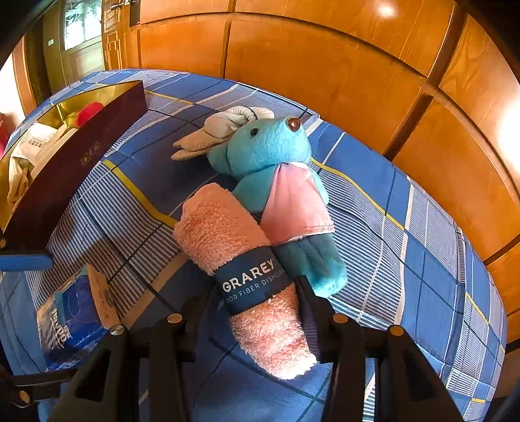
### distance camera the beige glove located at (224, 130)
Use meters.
0.17 metres

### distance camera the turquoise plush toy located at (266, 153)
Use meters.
0.13 metres

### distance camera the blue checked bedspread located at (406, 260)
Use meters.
0.17 metres

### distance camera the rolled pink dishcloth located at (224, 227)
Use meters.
0.10 metres

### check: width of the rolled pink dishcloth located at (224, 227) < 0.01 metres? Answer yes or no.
No

